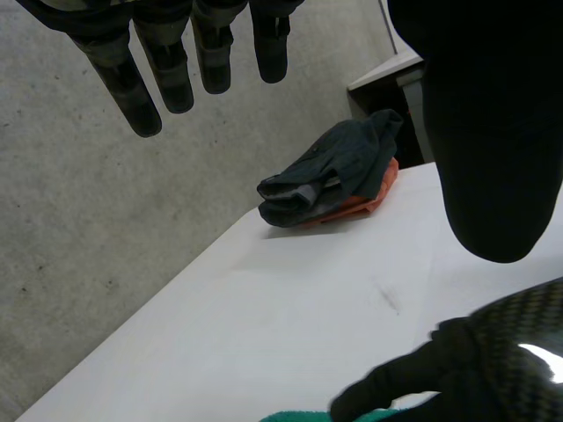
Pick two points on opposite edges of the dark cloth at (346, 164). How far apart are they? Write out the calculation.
Real size ≈ 25.7 cm
Endpoints: (261, 194), (395, 147)
Apparent size = sqrt((395 - 261)^2 + (194 - 147)^2) = 142 px
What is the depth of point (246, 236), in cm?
78.3
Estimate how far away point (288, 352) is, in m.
0.37
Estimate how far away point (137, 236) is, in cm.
70.3
